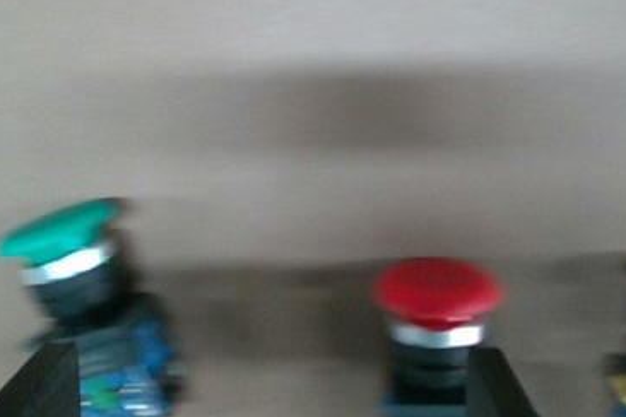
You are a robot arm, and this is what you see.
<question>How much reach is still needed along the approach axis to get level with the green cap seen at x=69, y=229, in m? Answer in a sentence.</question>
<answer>The approach-axis offset between the TCP and the green cap seen at x=69, y=229 is 0.057 m.</answer>
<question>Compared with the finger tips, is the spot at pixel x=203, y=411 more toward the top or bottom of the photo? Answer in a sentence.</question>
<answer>The spot at pixel x=203, y=411 is closer to the bottom edge than the finger tips.</answer>
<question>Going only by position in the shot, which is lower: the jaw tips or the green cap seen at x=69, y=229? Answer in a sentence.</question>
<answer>In the shot, the jaw tips appear lower than the green cap seen at x=69, y=229.</answer>
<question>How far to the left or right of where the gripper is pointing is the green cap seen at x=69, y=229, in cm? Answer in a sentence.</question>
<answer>The lateral move that lines the hand up with the green cap seen at x=69, y=229 is 7.2 cm left.</answer>
